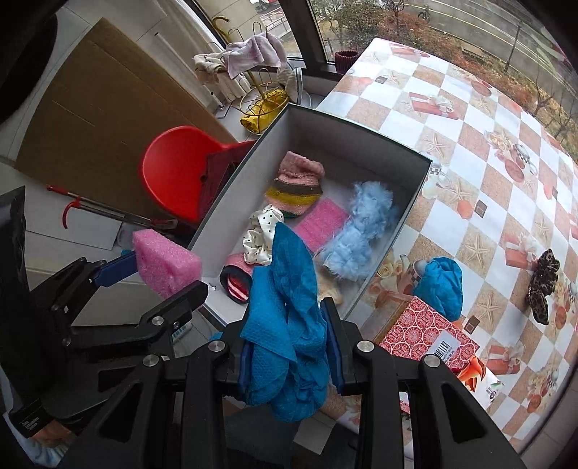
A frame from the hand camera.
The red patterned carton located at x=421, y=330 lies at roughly 0.134 m from the camera.
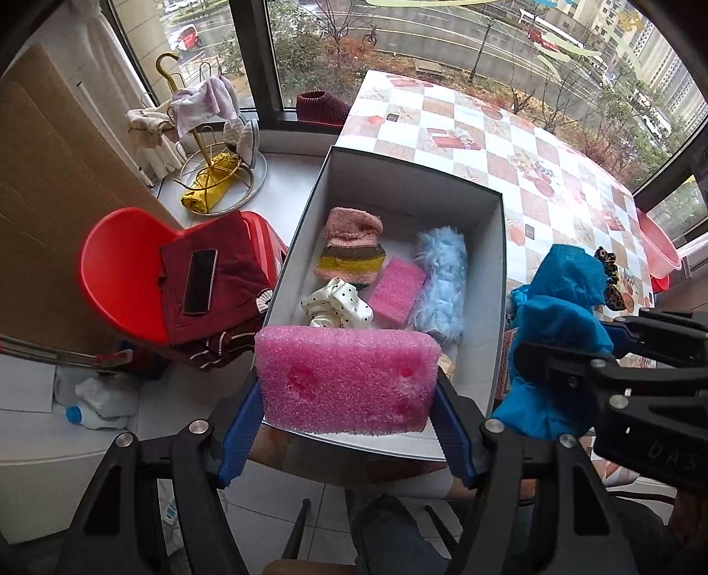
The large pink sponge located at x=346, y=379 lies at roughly 0.098 m from the camera.
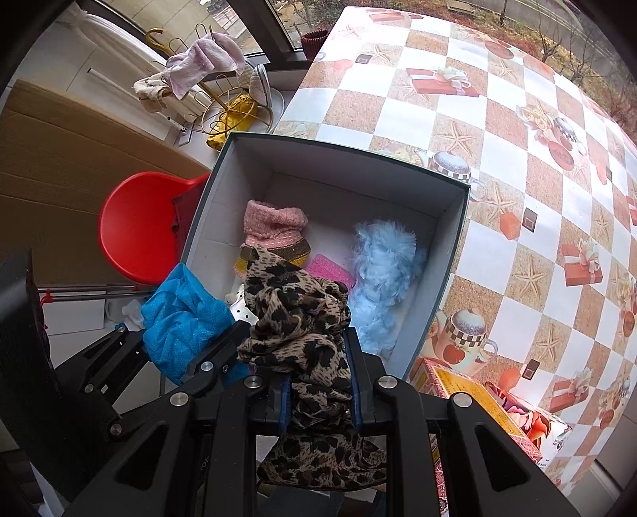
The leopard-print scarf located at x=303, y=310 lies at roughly 0.087 m from the camera.
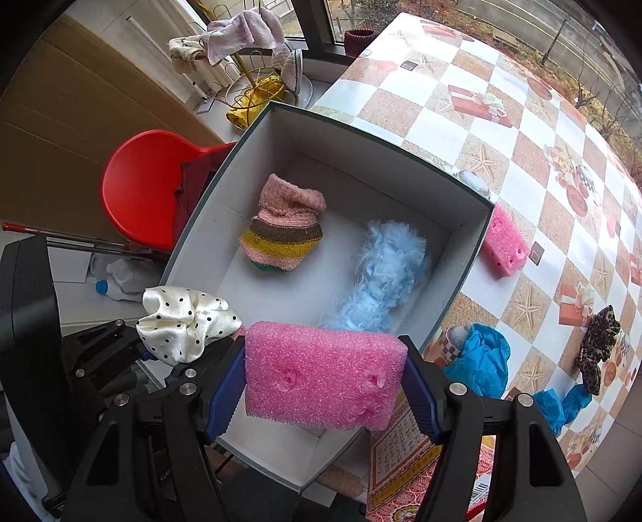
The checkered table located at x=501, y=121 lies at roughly 0.225 m from the camera.
